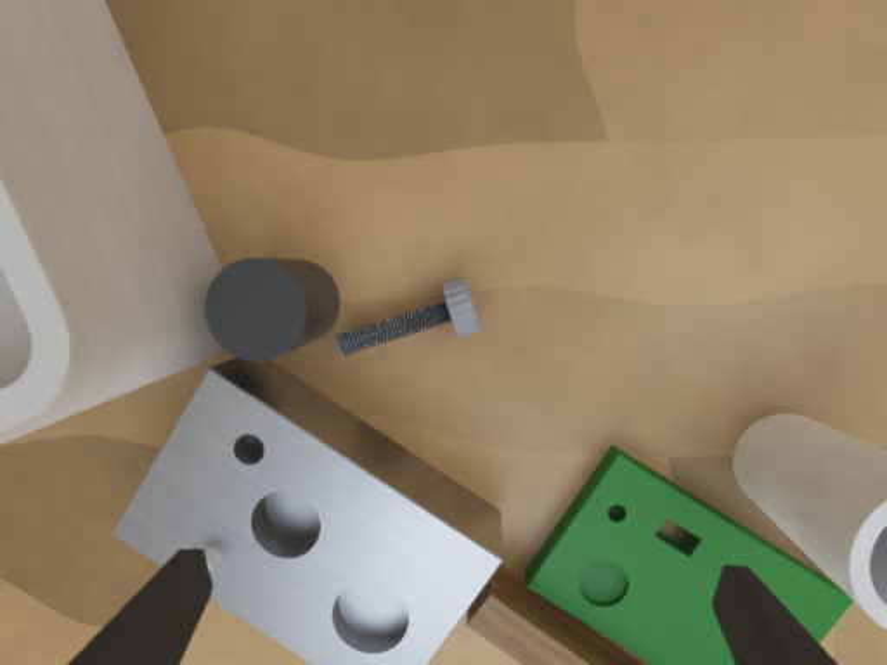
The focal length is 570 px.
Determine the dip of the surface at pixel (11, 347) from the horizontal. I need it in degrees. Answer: 0
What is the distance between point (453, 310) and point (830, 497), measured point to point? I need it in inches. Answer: 4.4
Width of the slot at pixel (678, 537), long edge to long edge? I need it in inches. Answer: 0.3
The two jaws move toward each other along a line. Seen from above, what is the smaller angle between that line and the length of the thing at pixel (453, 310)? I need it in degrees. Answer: 18
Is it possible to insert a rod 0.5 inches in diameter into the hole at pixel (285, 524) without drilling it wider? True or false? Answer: True
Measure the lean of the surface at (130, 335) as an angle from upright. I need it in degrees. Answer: 0
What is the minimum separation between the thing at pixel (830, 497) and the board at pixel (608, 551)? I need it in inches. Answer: 0.4
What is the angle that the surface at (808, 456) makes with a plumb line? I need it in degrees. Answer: 2
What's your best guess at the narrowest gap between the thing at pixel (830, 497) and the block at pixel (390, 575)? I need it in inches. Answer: 3.2
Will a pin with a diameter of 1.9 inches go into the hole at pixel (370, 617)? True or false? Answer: False
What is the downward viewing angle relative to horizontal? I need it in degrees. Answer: 82
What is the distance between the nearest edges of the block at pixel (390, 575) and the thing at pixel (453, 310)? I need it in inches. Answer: 0.7
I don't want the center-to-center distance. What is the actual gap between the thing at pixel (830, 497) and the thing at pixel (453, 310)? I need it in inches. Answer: 3.8
